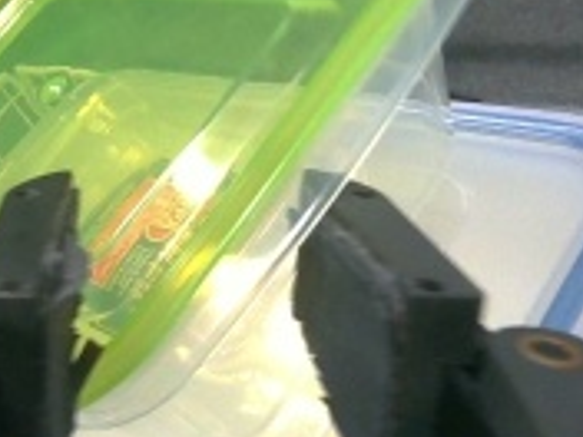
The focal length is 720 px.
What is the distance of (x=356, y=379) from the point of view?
0.084 meters

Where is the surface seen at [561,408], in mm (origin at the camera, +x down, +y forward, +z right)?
(16, 67, 22)

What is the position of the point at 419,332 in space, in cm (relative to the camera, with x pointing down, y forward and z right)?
(1.1, 7.7, 1.2)

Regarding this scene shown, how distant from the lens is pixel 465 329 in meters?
0.078

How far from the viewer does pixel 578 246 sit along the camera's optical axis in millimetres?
140

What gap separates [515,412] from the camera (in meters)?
0.068

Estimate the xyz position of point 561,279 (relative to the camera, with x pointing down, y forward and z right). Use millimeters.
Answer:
(10, 137, 45)

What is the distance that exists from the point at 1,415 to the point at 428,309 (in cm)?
4.4

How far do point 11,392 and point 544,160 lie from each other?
0.119 metres

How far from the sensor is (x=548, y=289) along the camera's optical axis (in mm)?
137

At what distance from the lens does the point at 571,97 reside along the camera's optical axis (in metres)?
1.505

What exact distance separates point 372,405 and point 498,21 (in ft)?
5.686

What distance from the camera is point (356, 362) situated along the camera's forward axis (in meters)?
0.084

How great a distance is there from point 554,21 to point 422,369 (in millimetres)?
1680

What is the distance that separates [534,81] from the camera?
1.567 metres

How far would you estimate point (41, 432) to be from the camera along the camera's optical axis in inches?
2.83
